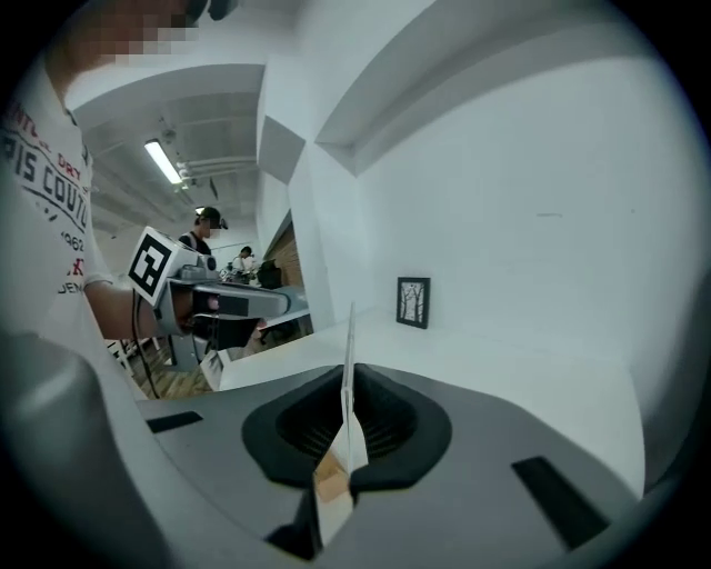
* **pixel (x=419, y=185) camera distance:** 41.9 cm
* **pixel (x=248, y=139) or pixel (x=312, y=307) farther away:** pixel (x=248, y=139)
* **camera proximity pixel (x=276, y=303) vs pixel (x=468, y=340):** pixel (x=276, y=303)
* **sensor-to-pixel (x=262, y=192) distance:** 227.3 cm
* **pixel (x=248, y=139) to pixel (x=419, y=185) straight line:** 301.6 cm
